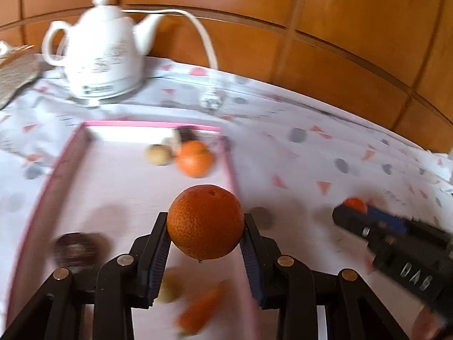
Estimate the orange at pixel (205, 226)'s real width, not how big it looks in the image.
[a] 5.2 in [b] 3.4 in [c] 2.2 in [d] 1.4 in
[d]
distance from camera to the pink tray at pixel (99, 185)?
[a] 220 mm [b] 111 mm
[a]
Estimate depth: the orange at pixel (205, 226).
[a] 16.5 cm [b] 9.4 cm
[b]
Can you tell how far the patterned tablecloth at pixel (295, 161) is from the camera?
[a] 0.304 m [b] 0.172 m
[a]
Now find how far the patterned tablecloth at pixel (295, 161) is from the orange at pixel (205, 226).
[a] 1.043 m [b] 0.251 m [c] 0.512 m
[b]
